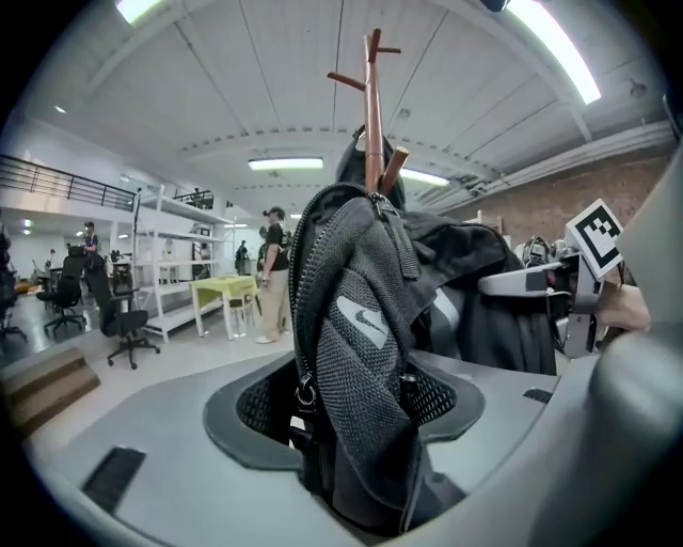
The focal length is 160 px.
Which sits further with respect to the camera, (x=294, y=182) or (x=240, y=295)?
(x=294, y=182)

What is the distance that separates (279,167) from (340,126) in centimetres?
114.0

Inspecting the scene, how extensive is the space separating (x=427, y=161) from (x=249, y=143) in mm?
2849

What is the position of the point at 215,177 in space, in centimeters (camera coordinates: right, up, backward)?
(-277.0, 207.6, -263.8)

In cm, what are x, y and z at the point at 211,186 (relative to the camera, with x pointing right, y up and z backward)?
(-301.5, 200.8, -283.0)

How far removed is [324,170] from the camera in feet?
9.629

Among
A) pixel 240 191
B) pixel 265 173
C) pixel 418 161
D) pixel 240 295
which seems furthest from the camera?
pixel 240 191

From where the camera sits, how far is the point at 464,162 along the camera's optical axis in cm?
209.4

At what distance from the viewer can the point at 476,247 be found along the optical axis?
16.6 centimetres

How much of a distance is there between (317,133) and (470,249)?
2675mm

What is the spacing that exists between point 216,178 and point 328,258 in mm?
4332

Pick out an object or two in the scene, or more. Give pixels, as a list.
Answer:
- backpack (364, 321)

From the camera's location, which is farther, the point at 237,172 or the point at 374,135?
the point at 237,172

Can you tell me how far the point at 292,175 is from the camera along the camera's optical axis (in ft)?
10.061

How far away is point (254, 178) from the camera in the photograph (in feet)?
9.821

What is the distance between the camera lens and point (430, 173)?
2236 mm

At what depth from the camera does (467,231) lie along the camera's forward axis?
16.6 cm

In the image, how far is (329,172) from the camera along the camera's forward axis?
3.014 m
